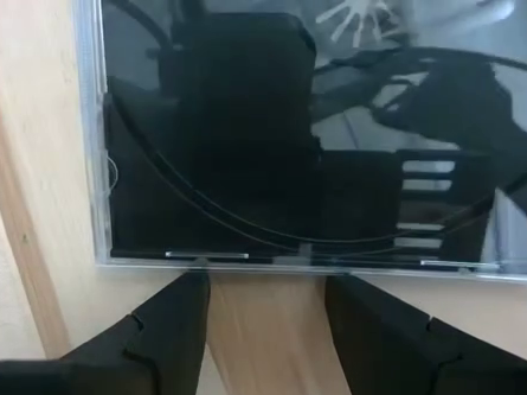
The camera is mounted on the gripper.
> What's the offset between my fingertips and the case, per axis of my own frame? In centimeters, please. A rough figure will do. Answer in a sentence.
2 cm right, 4 cm up and 0 cm back to get there.
